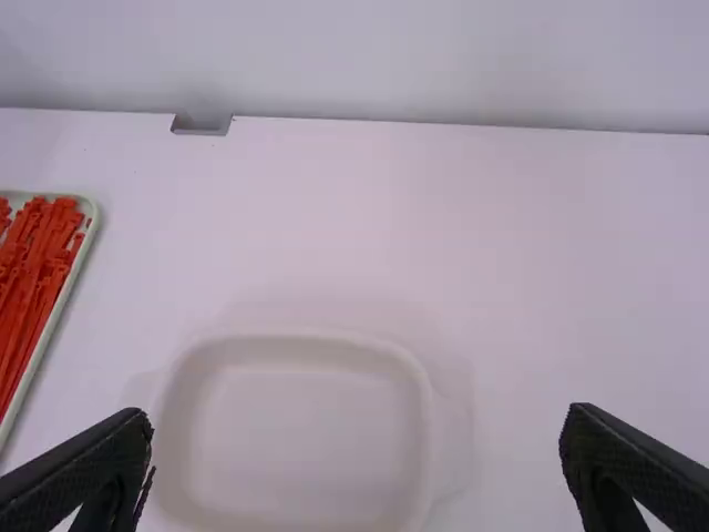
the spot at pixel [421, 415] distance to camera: 29.4 centimeters
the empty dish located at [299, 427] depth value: 32.0 centimeters
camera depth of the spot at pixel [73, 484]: 7.0 centimeters
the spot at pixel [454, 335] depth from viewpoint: 35.5 centimeters
